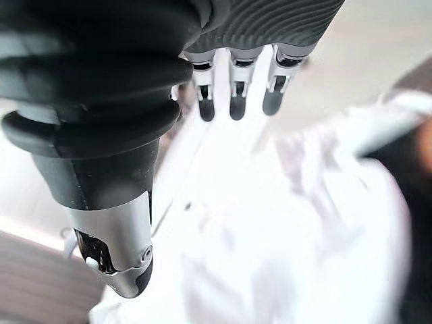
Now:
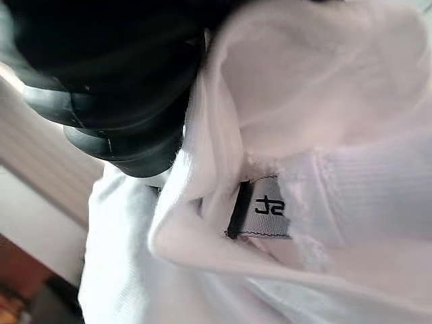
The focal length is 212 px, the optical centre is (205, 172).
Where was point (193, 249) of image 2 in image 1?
out of view
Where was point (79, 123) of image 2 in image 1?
on the gripper
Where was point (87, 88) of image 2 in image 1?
on the gripper
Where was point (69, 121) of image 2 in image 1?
on the gripper
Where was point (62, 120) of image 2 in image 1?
on the gripper
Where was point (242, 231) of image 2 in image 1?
out of view
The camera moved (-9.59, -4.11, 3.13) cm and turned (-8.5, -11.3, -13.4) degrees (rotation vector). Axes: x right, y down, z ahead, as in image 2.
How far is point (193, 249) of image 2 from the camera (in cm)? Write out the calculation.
Match in image 1: out of view, so can't triangulate
Estimated depth ≈ 7.8 cm
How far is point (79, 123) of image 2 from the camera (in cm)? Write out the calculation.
Match in image 1: it moves with the camera, so can't triangulate
Estimated depth ≈ 6.4 cm
